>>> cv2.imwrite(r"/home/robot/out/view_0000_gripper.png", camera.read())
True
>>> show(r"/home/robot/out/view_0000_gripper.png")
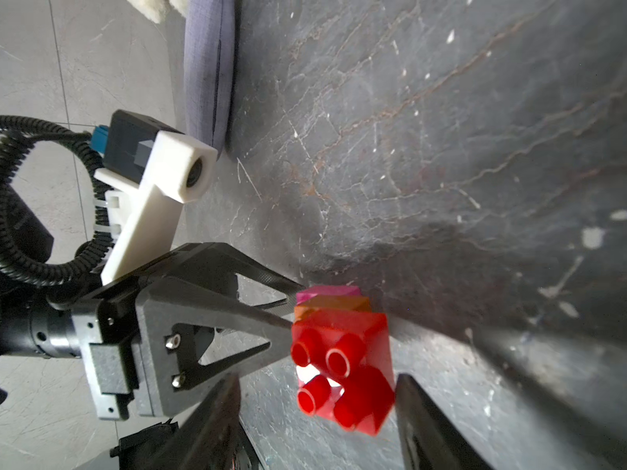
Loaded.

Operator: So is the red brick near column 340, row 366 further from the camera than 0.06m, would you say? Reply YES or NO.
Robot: YES.
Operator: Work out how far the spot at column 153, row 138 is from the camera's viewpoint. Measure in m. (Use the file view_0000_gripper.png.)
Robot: 0.136
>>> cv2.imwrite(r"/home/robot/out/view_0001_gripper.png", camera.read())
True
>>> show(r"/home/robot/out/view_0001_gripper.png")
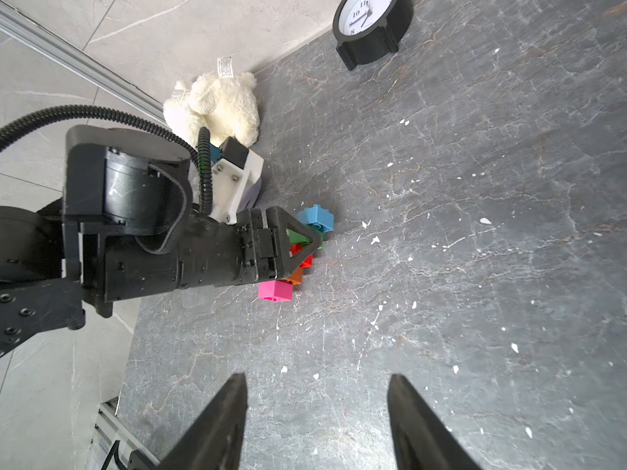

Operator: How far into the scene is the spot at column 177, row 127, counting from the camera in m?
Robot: 0.509
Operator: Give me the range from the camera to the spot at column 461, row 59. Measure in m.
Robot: 0.300
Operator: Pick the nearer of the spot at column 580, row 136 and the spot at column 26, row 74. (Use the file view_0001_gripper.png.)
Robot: spot at column 580, row 136
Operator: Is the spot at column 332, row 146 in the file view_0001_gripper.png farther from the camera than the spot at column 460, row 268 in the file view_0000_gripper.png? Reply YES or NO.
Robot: YES.
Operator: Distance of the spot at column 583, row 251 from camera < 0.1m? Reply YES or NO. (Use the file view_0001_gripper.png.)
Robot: NO.
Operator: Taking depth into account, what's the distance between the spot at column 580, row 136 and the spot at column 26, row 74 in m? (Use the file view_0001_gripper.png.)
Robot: 0.932
